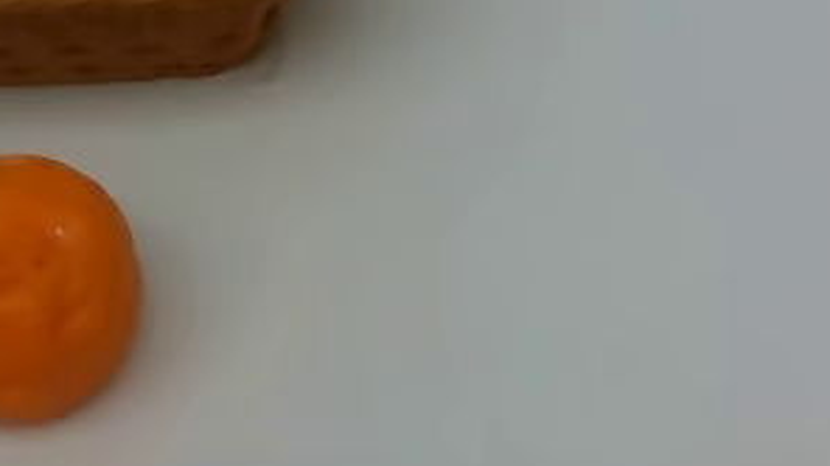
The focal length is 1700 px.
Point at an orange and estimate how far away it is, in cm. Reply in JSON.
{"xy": [9, 284], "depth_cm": 44.5}
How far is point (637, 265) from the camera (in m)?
0.49
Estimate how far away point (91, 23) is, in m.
0.53
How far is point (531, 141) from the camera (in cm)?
52.3
